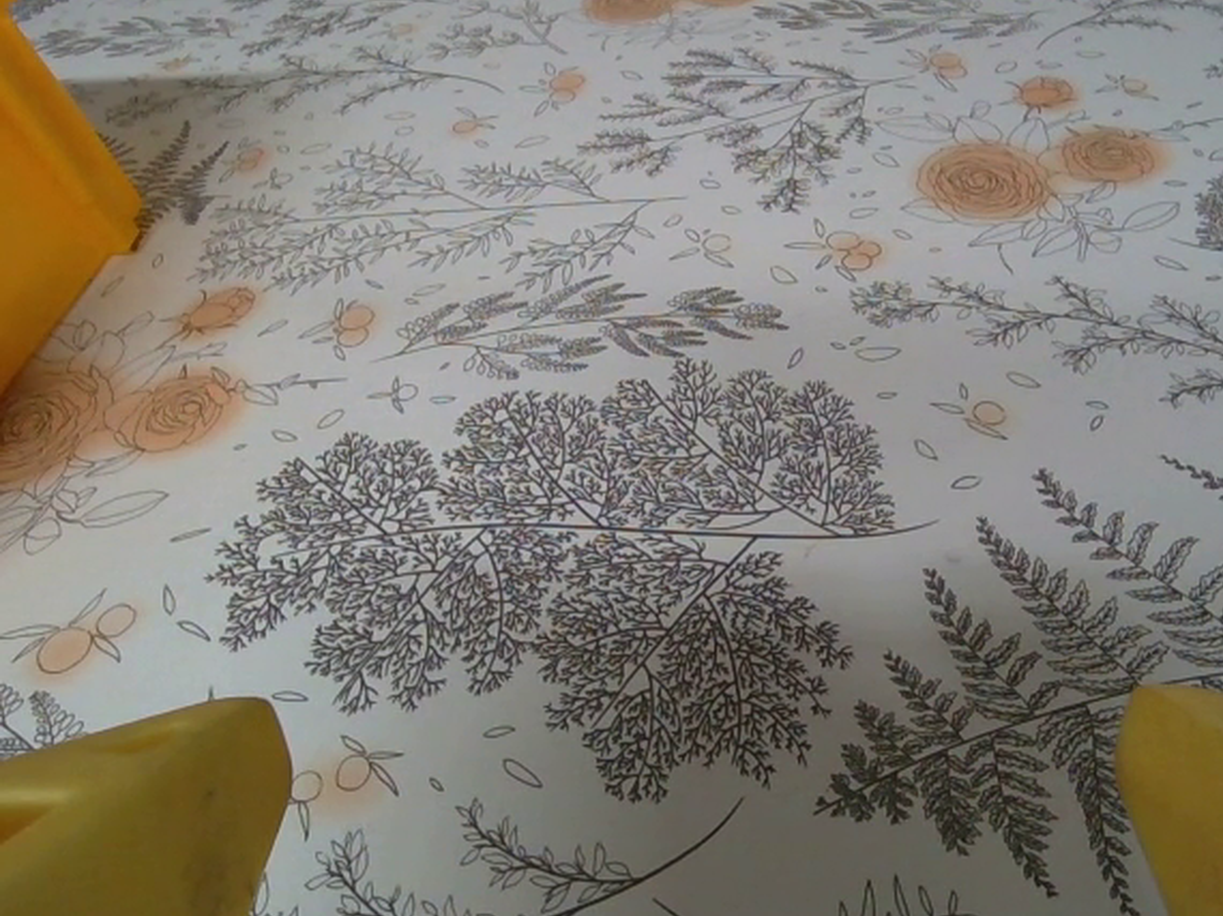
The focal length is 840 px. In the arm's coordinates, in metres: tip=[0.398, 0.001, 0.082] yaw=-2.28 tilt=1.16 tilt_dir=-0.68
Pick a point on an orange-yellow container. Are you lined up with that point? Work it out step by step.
Orange-yellow container: at (43, 179)
Spot straight below the gripper: (733, 875)
Offset right in the picture ≈ -0.187 m
Offset up in the picture ≈ 0.173 m
Picture right, in the arm's axes = (cos(yaw), sin(yaw)) = (cos(-2.28), sin(-2.28)) = (-0.651, -0.759)
Picture up, in the arm's axes = (-sin(yaw), cos(yaw)) = (0.759, -0.651)
Move = offset right * picture right + offset up * picture up = -0.187 * (-0.651, -0.759) + 0.173 * (0.759, -0.651) = (0.253, 0.029) m
Goal = tip + move = (0.398, 0.001) + (0.253, 0.029) = (0.651, 0.030) m
Distance to move = sqrt(0.253^2 + 0.029^2) = 0.255 m
Lined up (within 0.02 m)? 0.255 >= 0.02, so no
